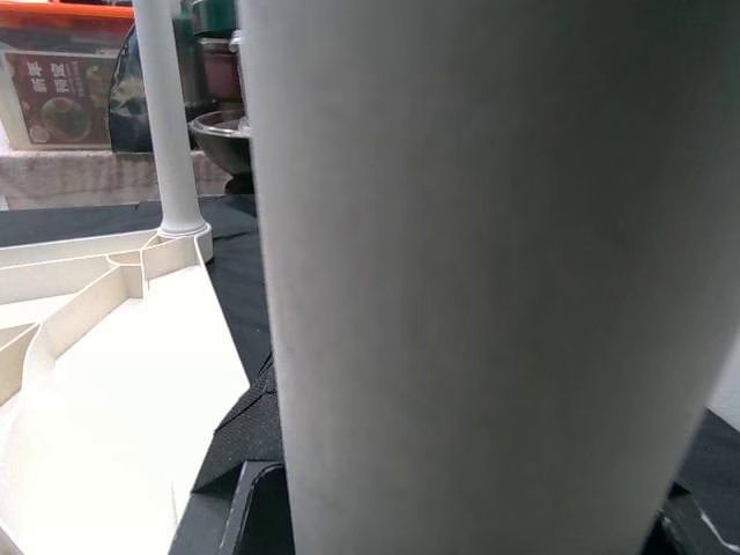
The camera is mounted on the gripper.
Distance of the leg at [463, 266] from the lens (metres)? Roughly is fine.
roughly 0.04 metres
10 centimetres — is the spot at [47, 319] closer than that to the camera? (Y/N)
N
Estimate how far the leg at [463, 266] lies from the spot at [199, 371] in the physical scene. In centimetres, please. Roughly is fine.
roughly 27 centimetres
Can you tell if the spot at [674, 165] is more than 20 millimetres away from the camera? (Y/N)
Y
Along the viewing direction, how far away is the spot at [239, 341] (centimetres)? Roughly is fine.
roughly 32 centimetres
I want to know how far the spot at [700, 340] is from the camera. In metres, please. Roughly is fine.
roughly 0.05 metres
